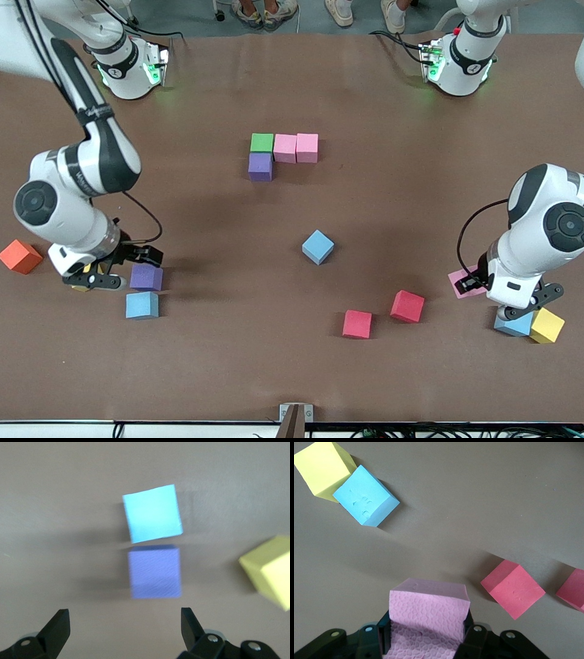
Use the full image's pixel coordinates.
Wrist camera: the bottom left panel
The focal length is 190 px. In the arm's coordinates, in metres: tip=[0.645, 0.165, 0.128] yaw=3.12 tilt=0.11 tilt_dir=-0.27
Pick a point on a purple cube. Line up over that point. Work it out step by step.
Purple cube: pixel (154, 572)
Going straight down, the gripper lands at: (134, 585)
Offset right in the image ≈ 0.026 m
Offset up in the image ≈ 0.017 m
Image right, in the arm's axes = (cos(yaw), sin(yaw)) = (cos(3.12), sin(3.12)) = (-1.000, 0.022)
Image up, in the arm's axes = (-sin(yaw), cos(yaw)) = (-0.022, -1.000)
Move = offset right × image right + offset up × image up = 0.026 × (-1.000, 0.022) + 0.017 × (-0.022, -1.000) = (-0.026, -0.016) m
Goal = tip + move = (0.645, 0.165) + (-0.026, -0.016) = (0.619, 0.149) m
Distance to move = √((-0.026)² + (-0.016)²) = 0.031 m
Lined up before the move (within 0.02 m)? 0.031 ≥ 0.02, so no
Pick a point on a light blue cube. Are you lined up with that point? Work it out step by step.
Light blue cube: pixel (152, 513)
Going straight down, the gripper lands at: (134, 585)
Offset right in the image ≈ 0.023 m
Offset up in the image ≈ 0.088 m
Image right, in the arm's axes = (cos(yaw), sin(yaw)) = (cos(3.12), sin(3.12)) = (-1.000, 0.022)
Image up, in the arm's axes = (-sin(yaw), cos(yaw)) = (-0.022, -1.000)
Move = offset right × image right + offset up × image up = 0.023 × (-1.000, 0.022) + 0.088 × (-0.022, -1.000) = (-0.025, -0.087) m
Goal = tip + move = (0.645, 0.165) + (-0.025, -0.087) = (0.620, 0.078) m
Distance to move = √((-0.025)² + (-0.087)²) = 0.091 m
Lined up (within 0.02 m)? 0.091 ≥ 0.02, so no
